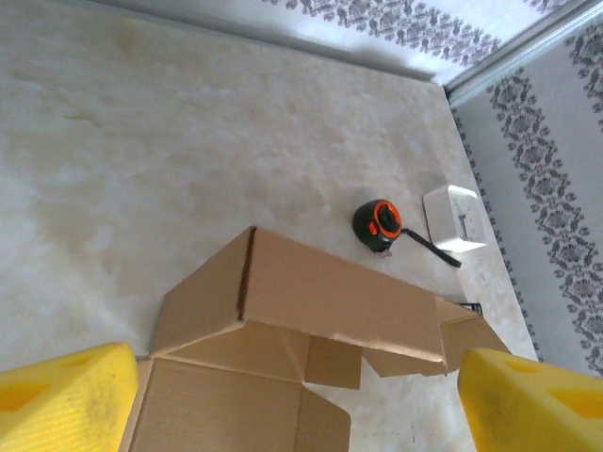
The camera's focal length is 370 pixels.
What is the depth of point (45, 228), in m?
0.272
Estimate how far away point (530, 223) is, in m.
0.655
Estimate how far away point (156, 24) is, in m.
0.377
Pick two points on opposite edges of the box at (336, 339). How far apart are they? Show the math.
Real span ≈ 27.0 cm
Edges: (153, 339), (498, 339)
Span in the image = 498 − 153 = 345 px
